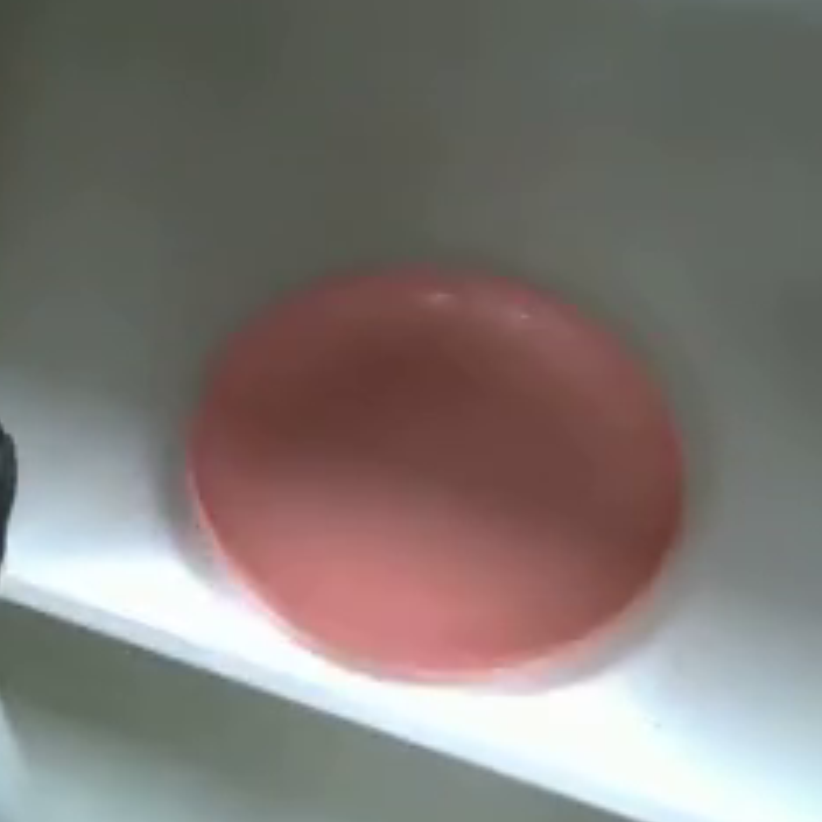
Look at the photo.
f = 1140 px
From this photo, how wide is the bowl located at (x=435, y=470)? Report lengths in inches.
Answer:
6.3 inches.
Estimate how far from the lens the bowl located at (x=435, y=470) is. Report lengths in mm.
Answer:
366 millimeters.
